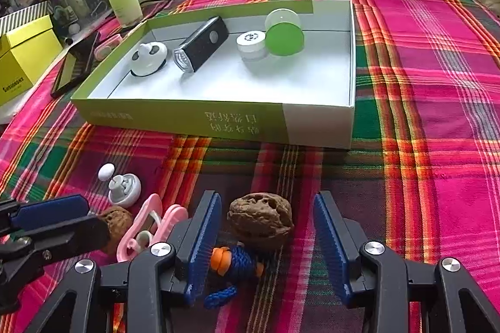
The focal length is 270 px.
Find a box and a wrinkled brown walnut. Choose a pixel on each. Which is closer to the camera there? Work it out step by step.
Box: pixel (205, 109), depth ~ 15.9 cm
Wrinkled brown walnut: pixel (260, 218), depth ~ 11.2 cm
Compare the depths: 11.2 < 15.9
Answer: wrinkled brown walnut
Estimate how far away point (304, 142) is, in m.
0.16
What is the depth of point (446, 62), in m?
0.19
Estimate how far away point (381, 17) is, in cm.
25.4
